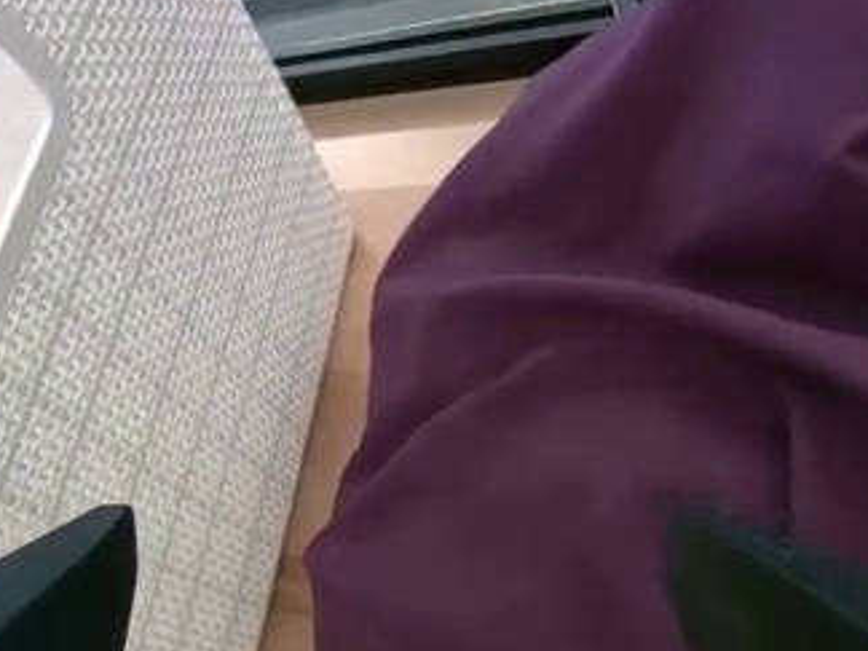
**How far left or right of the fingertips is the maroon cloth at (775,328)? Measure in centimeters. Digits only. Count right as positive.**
+8.5

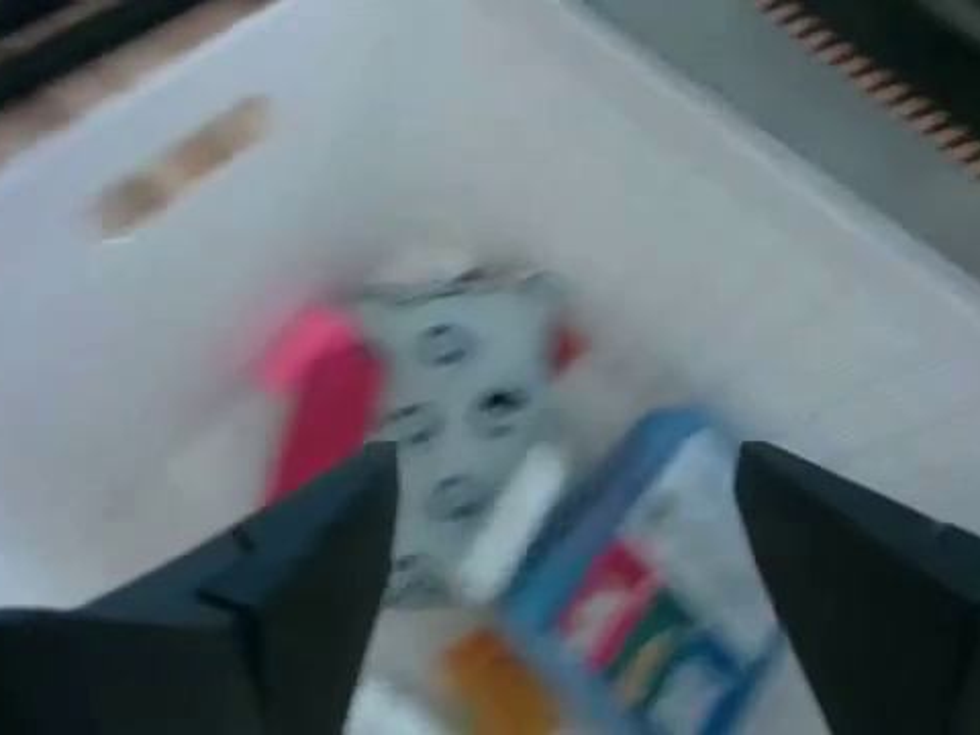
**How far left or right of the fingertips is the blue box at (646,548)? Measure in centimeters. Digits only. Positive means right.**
+5.3

